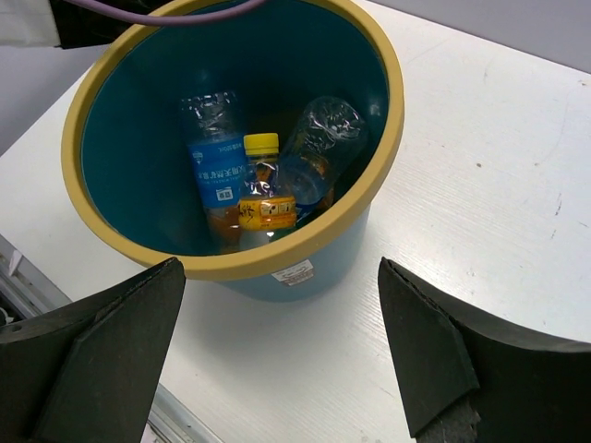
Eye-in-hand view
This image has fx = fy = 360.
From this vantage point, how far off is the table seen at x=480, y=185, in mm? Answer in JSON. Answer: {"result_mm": 489}
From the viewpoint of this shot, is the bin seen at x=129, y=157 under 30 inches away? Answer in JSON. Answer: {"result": true}
